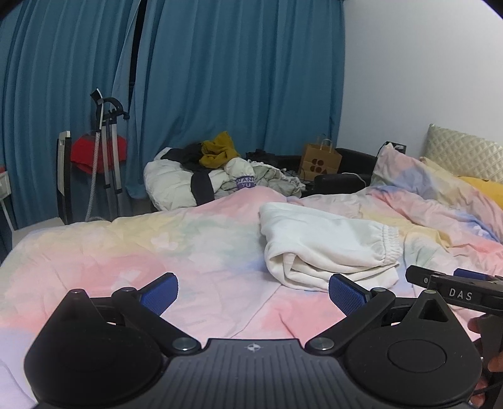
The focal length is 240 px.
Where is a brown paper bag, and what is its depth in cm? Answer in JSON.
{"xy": [319, 161], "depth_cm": 181.3}
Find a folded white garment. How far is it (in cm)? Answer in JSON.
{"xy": [326, 244], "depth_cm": 49.8}
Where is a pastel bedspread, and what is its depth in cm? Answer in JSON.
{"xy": [156, 251], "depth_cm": 57.3}
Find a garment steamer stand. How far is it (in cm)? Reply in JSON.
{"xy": [106, 151], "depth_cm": 125.6}
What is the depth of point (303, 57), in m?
1.66
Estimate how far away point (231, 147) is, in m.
1.48
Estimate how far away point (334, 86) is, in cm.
187.6
